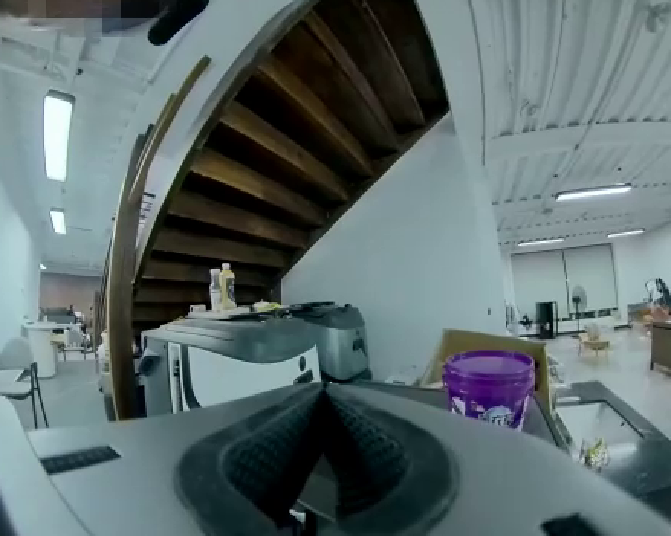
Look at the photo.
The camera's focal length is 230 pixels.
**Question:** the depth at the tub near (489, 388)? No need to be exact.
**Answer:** 0.3 meters

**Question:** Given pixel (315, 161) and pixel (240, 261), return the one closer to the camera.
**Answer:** pixel (315, 161)

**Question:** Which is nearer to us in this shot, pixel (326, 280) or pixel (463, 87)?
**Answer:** pixel (463, 87)

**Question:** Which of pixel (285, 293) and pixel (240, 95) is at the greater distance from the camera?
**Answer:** pixel (285, 293)

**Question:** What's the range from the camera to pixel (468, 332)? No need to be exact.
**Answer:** 1.1 meters

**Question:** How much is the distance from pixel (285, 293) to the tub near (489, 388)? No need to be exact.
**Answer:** 2.0 meters

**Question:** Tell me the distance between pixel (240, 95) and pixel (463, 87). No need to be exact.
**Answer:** 1.3 meters

